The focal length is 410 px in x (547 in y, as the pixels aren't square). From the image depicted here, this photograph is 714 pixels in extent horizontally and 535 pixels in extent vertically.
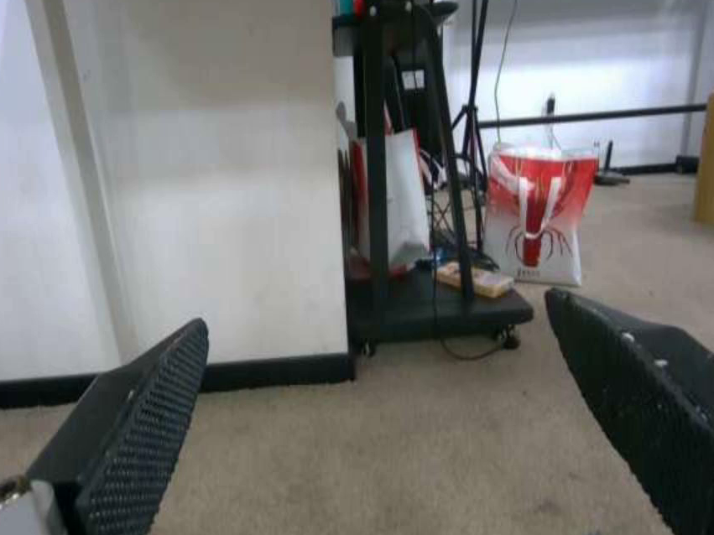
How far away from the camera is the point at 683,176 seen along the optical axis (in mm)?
2837

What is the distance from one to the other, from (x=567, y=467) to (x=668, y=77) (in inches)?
120.79

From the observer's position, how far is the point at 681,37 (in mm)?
2778

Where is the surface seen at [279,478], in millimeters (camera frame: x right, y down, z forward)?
(-123, 255, 644)

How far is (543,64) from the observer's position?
277.7 cm

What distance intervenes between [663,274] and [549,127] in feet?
5.635

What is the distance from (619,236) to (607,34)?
1604 mm

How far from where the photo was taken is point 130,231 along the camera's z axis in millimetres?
781

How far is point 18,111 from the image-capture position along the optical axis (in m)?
0.720

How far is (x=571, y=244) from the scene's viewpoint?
1.226 m

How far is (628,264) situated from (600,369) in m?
1.569

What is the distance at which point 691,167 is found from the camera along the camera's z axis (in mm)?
2847

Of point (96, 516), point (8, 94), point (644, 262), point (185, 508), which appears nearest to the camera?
point (96, 516)

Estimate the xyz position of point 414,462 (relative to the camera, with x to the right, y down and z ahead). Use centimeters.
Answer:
(9.3, 23.8, 65.8)

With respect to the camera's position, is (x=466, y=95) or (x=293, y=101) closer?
(x=293, y=101)

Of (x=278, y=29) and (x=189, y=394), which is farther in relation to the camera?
(x=278, y=29)

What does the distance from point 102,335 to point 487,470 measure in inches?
28.22

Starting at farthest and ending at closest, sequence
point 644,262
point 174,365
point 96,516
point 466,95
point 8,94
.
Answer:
1. point 466,95
2. point 644,262
3. point 8,94
4. point 174,365
5. point 96,516

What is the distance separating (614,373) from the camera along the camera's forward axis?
9.2 centimetres

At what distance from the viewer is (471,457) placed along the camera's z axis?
65.8 centimetres

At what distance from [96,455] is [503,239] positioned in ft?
4.360

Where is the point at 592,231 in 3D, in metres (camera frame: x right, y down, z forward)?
(1.012, -0.114, 1.790)

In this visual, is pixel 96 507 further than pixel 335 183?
No
